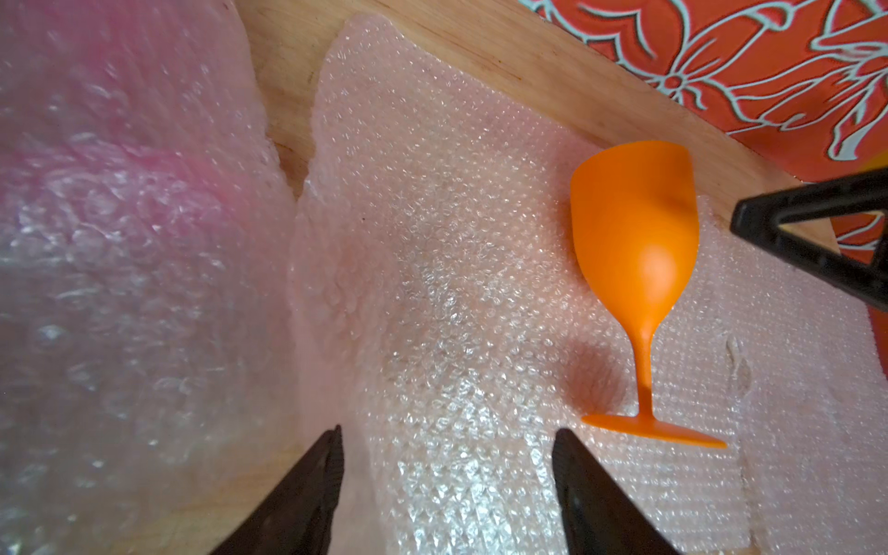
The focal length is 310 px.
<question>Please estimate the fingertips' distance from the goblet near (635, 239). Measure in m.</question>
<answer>0.171</answer>
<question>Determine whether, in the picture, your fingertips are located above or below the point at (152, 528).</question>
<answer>above</answer>
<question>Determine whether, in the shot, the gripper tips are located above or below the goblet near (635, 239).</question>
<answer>below</answer>
